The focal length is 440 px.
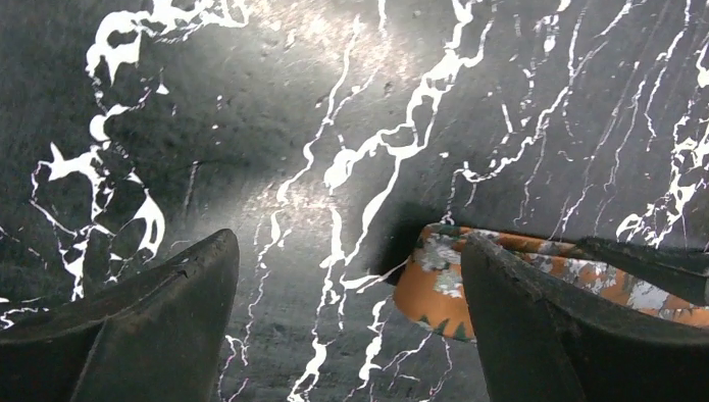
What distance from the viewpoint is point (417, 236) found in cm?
24.2

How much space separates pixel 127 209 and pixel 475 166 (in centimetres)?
17.3

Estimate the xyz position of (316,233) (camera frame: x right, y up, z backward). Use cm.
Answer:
(-1.9, -1.6, -22.0)

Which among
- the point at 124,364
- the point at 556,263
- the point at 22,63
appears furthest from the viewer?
the point at 556,263

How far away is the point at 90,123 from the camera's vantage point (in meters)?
0.17

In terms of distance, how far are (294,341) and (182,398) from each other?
13.7 cm

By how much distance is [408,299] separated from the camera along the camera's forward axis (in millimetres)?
218

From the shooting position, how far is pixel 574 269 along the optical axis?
0.898ft

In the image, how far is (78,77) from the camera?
0.16 meters

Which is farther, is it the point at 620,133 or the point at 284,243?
the point at 620,133

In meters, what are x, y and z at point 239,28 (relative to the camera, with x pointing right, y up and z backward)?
(-0.047, 0.070, -0.177)

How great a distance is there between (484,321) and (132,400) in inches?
3.46

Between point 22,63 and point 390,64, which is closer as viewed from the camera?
point 22,63

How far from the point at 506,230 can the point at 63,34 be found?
0.24 m

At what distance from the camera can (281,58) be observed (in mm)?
187

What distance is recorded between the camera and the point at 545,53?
0.23 m

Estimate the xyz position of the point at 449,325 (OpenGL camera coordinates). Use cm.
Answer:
(4.5, -5.9, -21.1)

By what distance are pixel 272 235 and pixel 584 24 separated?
0.656 ft

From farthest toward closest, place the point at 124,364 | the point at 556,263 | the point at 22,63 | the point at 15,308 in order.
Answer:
the point at 556,263
the point at 15,308
the point at 22,63
the point at 124,364

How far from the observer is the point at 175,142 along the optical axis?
0.18 metres

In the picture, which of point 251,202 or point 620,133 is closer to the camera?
point 251,202

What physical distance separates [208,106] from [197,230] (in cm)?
5.6

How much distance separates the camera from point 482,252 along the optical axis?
126mm
